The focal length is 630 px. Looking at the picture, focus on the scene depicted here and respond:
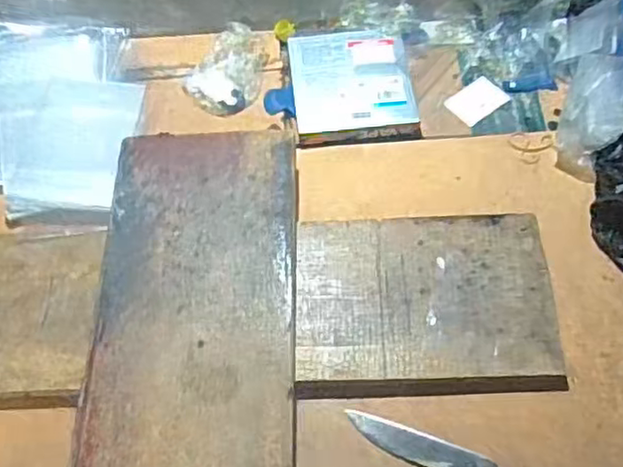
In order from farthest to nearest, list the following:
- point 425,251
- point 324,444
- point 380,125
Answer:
1. point 380,125
2. point 425,251
3. point 324,444

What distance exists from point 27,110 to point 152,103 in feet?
0.47

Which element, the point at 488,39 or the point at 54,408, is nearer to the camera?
the point at 54,408

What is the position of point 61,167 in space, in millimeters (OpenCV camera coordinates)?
(-276, -73, 690)

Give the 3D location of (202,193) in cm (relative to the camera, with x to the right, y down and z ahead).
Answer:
(-10.8, -3.9, 61.7)

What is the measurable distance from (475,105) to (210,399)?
0.46 meters

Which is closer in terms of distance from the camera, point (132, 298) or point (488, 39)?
point (132, 298)

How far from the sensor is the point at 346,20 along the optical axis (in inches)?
30.41

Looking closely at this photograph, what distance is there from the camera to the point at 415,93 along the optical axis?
2.417ft

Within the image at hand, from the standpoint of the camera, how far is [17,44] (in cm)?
76.7

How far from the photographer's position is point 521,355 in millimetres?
558

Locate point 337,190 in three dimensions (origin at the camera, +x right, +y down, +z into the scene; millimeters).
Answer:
(28, -48, 686)

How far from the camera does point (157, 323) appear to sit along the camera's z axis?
55.9 cm

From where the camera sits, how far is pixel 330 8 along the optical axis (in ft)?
2.53

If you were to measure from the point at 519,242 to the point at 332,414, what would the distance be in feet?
0.81

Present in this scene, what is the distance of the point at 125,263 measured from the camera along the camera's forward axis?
588 mm

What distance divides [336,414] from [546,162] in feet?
1.18

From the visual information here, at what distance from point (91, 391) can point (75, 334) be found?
0.237ft

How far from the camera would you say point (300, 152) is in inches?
27.94

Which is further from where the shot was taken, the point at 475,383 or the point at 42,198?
the point at 42,198

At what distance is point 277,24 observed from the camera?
2.609 ft

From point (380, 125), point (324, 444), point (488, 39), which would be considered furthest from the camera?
point (488, 39)

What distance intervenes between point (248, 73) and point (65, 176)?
0.24m
